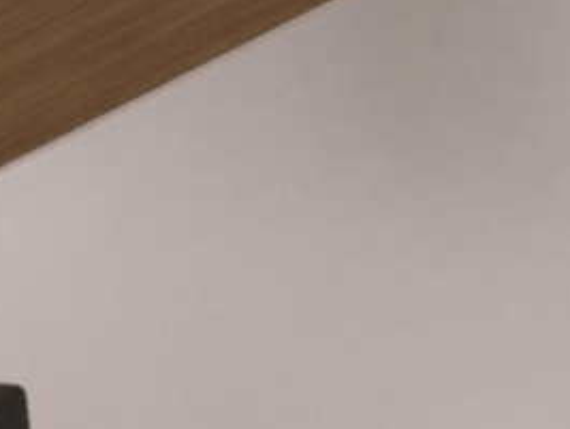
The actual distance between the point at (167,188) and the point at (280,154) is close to 2.8 centimetres.
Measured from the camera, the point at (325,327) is 17.2 centimetres away.
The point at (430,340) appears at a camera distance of 16.7 centimetres.
